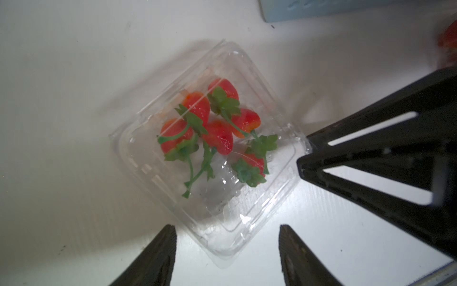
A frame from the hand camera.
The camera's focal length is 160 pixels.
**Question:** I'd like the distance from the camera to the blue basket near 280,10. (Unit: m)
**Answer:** 0.135 metres

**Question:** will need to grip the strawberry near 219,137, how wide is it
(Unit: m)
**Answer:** 0.025 metres

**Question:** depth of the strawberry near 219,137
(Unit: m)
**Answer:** 0.124 metres

